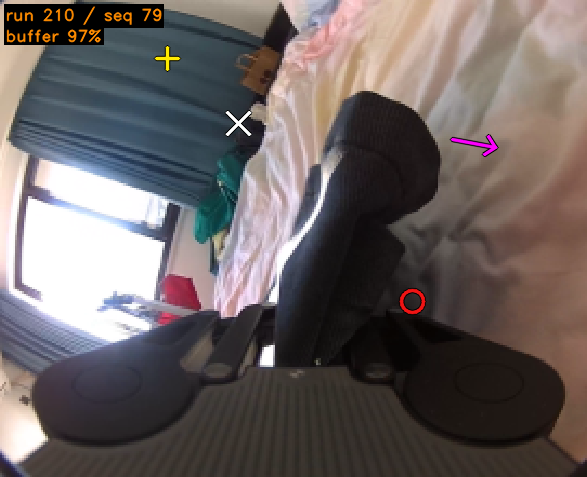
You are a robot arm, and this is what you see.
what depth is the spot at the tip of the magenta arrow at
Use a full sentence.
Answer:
Relative to the camera, the spot at the tip of the magenta arrow sits at a depth of 111 mm.
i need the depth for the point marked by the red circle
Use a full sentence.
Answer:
The camera sees the point marked by the red circle at a depth of 145 mm.
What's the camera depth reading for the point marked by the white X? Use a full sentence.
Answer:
The depth of the point marked by the white X is 1575 mm.
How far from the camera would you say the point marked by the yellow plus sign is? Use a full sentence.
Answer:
The estimated depth of the point marked by the yellow plus sign from the camera is 1357 mm.
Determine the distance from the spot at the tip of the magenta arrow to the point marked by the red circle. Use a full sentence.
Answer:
The distance from the spot at the tip of the magenta arrow to the point marked by the red circle is 99 mm.
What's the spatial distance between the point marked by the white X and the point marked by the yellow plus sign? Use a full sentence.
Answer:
Between the point marked by the white X and the point marked by the yellow plus sign, the distance is 686 mm.
